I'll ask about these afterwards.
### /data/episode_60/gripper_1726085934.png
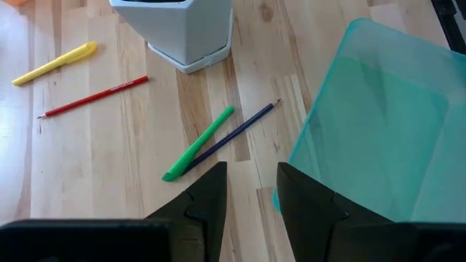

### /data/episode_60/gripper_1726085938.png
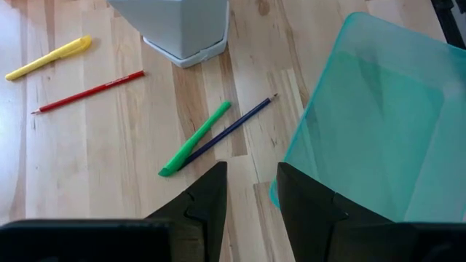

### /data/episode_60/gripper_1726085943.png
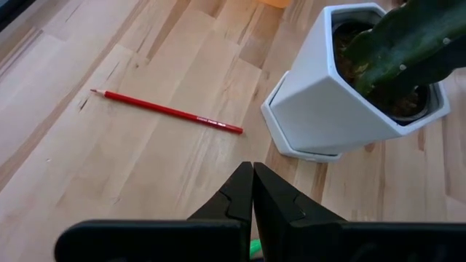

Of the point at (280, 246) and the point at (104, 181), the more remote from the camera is the point at (104, 181).
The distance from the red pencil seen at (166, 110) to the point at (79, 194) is 11.9 cm.
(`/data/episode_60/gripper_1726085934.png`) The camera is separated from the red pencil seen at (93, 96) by 34.8 cm.
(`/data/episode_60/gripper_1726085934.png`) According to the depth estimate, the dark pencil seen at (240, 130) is 32.9 cm from the camera.
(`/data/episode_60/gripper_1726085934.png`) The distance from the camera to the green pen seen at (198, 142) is 32.3 cm.
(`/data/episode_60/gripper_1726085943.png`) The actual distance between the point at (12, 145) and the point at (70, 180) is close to 6.0 cm.
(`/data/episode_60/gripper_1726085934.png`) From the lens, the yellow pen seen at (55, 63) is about 36.0 cm away.
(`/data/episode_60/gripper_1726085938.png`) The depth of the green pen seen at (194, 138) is 32.1 cm.
